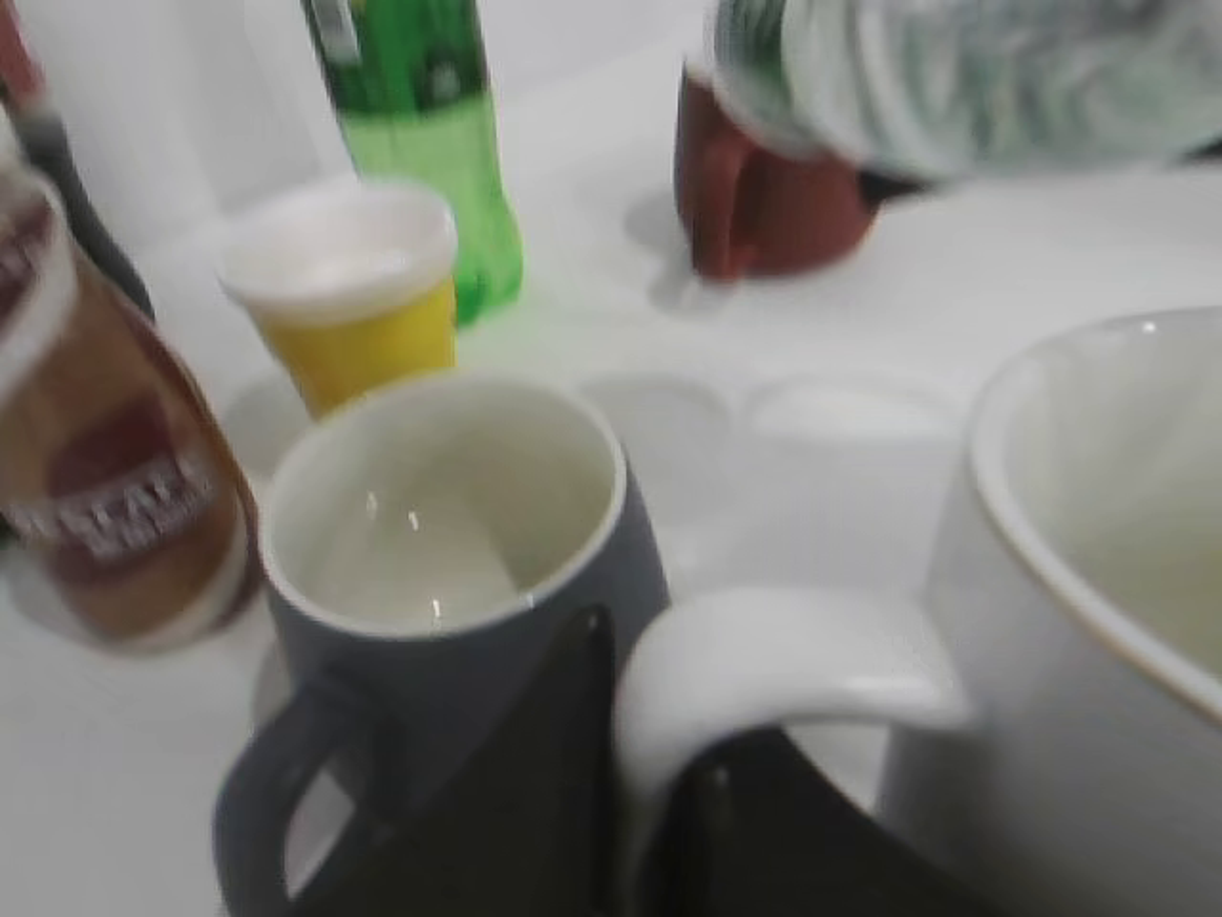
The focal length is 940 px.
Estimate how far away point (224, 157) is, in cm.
48.8
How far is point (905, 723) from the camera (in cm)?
8.1
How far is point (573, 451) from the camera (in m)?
0.22
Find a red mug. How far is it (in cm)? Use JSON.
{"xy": [766, 214], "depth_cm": 37.5}
